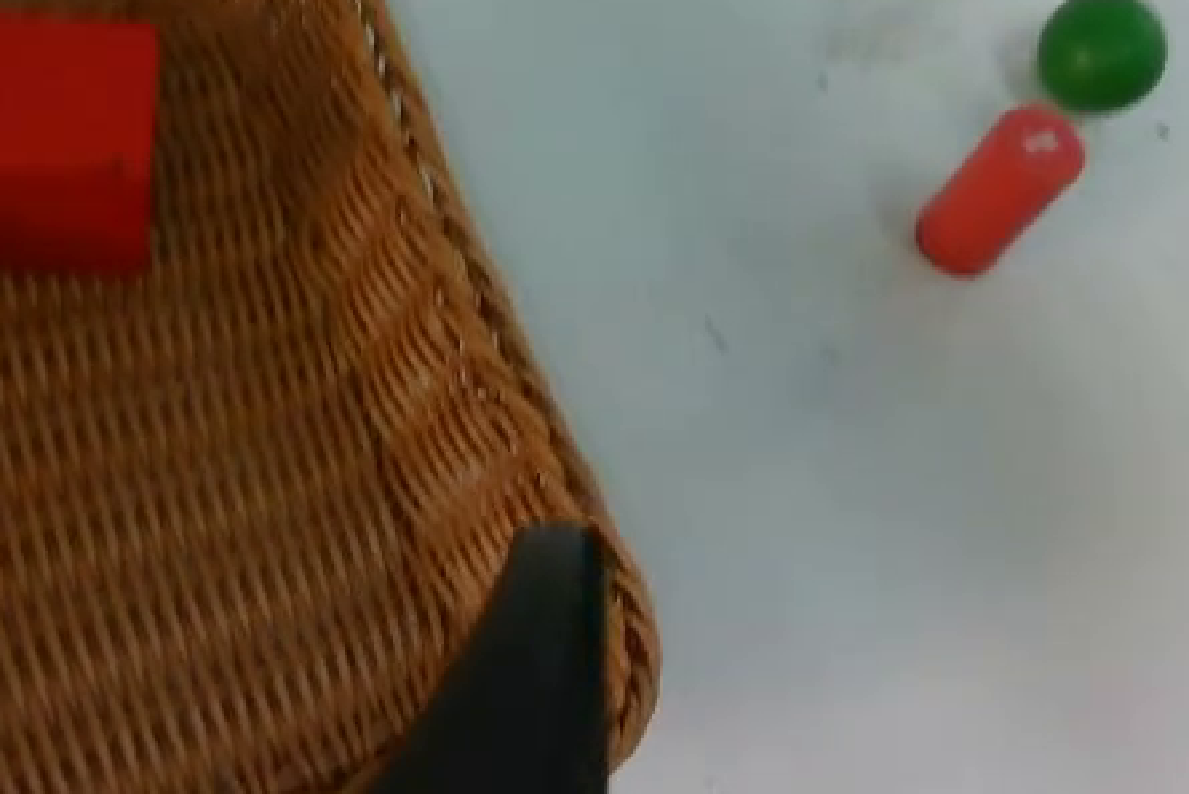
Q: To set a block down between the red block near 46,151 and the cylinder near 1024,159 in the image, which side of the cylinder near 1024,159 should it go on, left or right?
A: left
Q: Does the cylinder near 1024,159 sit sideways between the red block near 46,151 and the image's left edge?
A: no
